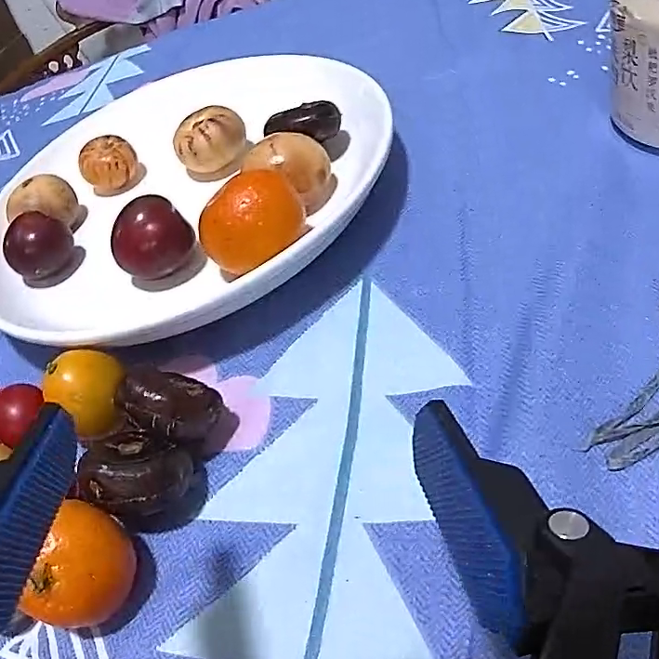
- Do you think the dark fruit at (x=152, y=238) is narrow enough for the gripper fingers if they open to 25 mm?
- no
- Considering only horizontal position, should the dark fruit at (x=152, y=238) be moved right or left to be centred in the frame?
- right
